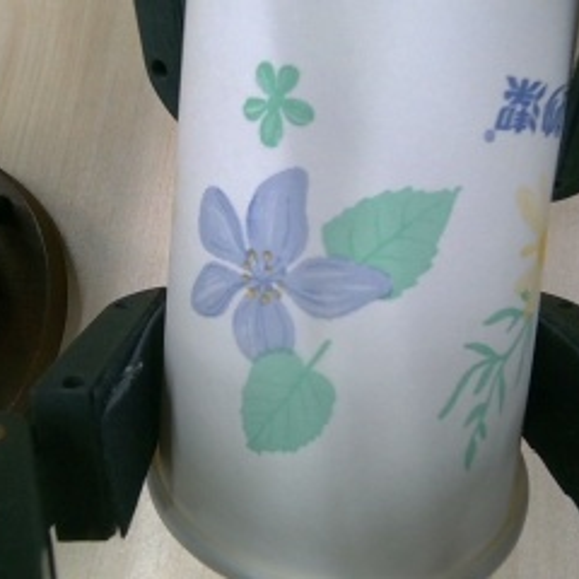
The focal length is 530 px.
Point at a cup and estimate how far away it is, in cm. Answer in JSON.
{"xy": [355, 242], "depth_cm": 5.4}
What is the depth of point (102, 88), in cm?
17.2
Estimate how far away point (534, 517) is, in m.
0.131
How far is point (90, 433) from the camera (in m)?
0.060
